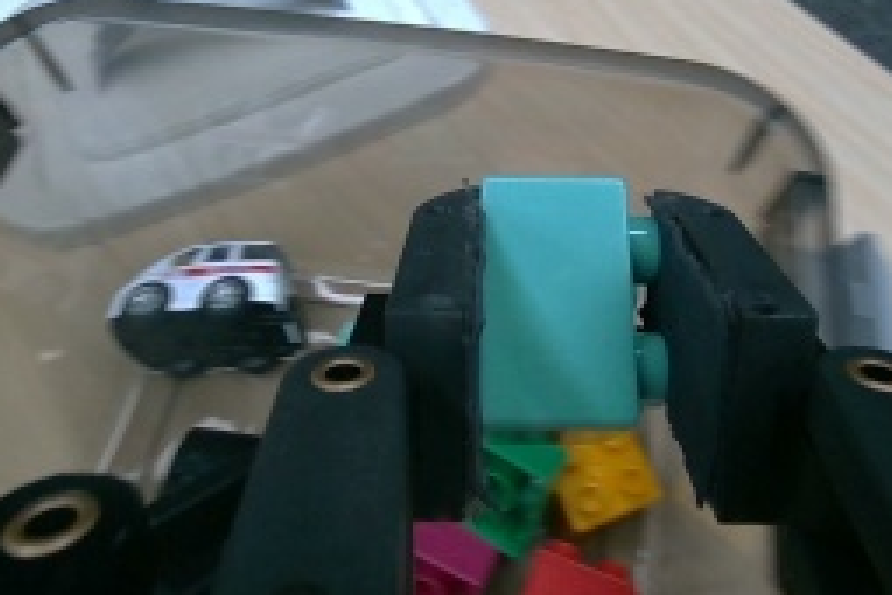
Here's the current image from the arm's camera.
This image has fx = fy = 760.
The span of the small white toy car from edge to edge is 6.1 centimeters.
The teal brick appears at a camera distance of 9.5 centimeters.
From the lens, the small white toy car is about 26.1 centimeters away.
